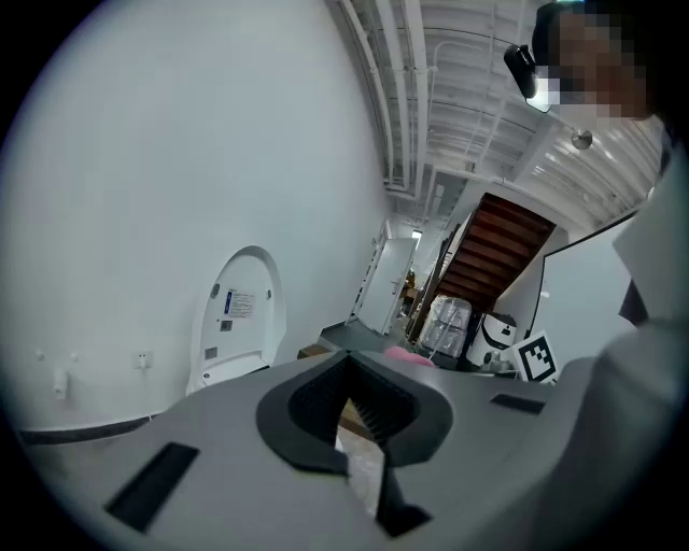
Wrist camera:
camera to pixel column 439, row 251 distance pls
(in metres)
Approximately 3.32 meters.
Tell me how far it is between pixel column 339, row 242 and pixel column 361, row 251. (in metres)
Approximately 0.72 meters.
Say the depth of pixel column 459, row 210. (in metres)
Approximately 2.14 meters.
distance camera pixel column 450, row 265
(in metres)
Approximately 2.62 meters.
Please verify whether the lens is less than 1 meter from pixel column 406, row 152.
No.
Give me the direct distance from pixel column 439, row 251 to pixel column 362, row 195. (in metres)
Approximately 2.60 meters.
